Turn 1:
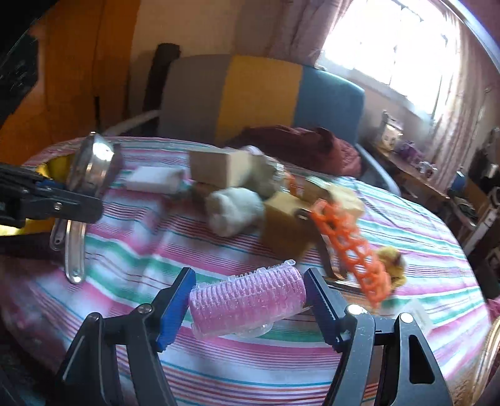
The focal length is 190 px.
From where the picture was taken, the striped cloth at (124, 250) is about 20.2 cm away.
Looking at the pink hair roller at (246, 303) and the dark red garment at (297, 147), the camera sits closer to the pink hair roller.
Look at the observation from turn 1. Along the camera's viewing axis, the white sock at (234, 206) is 23.7 cm out.
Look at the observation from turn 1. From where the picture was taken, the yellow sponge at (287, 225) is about 21.4 cm away.
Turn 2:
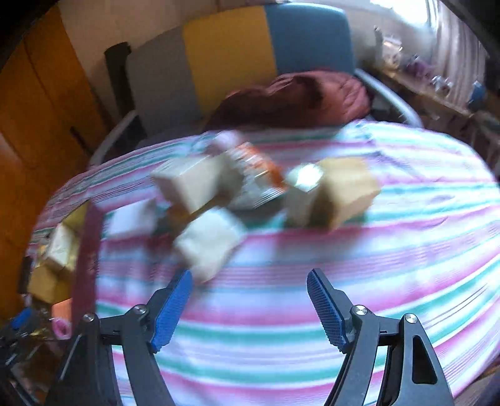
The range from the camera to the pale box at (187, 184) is 20.7 cm.
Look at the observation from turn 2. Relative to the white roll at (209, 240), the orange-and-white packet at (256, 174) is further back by 2.9 cm.
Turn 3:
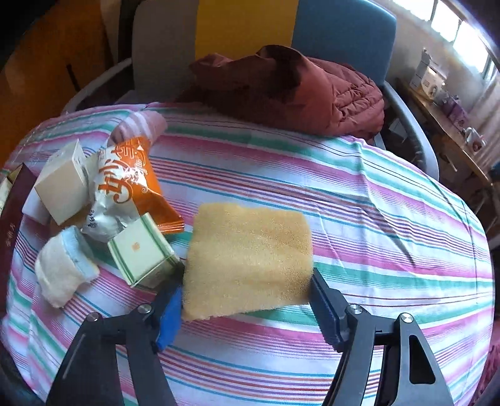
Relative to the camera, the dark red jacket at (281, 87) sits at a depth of 15.6 cm.
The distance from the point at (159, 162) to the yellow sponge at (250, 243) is 15.9 cm.
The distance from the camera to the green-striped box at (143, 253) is 8.5 cm.
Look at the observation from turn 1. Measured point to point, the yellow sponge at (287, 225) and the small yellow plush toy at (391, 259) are 15.8 cm apart.
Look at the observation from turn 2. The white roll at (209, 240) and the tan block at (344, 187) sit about 15.4 cm from each other.
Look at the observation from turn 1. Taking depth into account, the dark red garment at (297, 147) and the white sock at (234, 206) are 26.7 cm apart.
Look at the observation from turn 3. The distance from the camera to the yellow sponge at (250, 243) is 10.7 cm.
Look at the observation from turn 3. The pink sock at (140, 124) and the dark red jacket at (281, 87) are 15.8 cm apart.
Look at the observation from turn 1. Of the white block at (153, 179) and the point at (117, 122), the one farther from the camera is the point at (117, 122).
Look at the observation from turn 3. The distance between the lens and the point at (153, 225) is 9.3 cm.
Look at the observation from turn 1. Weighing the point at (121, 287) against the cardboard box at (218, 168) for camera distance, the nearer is the point at (121, 287).
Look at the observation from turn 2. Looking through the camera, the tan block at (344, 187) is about 18.8 cm away.
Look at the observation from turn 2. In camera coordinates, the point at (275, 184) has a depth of 24.1 cm.
